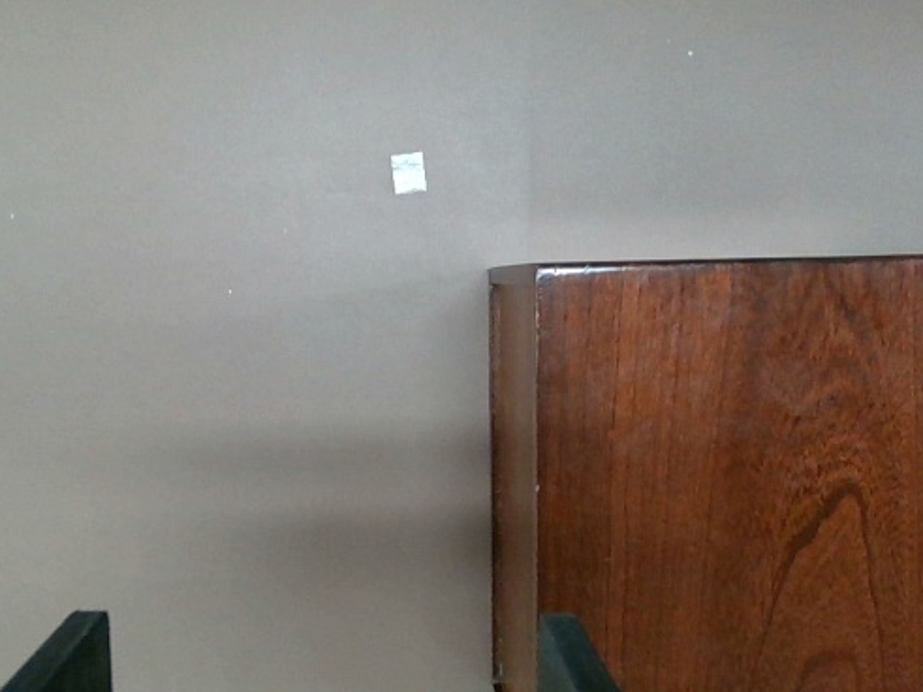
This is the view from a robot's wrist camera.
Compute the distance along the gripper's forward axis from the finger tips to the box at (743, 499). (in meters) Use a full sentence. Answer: Depth-wise, along the approach, the box at (743, 499) lies in front of the fingers by 0.20 m.
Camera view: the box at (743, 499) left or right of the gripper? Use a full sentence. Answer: To reach the box at (743, 499), the hand has to go right.
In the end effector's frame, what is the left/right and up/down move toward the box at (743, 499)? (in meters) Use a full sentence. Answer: The in-plane displacement from the gripper axis to the box at (743, 499) amounts to 0.20 m right and 0.03 m down.
